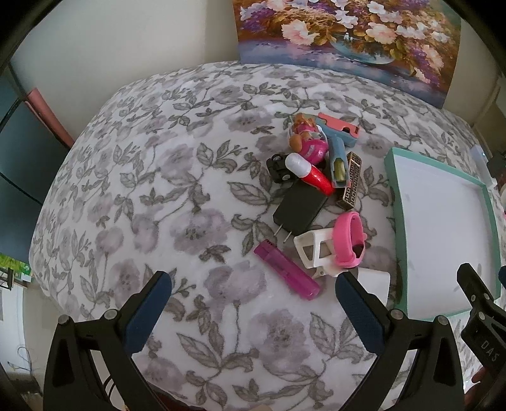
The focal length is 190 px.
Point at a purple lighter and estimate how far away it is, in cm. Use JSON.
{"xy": [286, 273], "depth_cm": 19.0}
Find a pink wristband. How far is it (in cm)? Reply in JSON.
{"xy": [349, 242], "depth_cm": 15.7}
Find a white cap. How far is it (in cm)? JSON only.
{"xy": [298, 164], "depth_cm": 18.2}
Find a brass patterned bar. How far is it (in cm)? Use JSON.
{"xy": [349, 182], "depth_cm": 19.4}
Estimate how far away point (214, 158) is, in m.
0.267
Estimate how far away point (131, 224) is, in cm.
24.3
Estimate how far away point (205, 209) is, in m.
0.238
